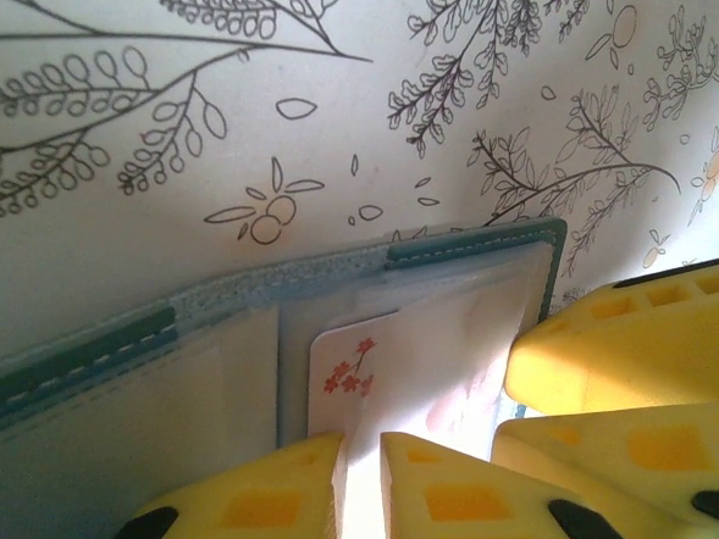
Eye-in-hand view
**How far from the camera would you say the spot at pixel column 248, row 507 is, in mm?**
70 mm.

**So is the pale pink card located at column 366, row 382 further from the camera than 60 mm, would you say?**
Yes.

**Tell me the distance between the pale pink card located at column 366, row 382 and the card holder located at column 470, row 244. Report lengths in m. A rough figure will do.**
0.04 m.

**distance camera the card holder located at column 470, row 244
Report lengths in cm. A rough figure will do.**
10 cm.

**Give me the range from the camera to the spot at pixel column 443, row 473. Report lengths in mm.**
71 mm.

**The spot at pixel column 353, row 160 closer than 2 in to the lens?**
No.

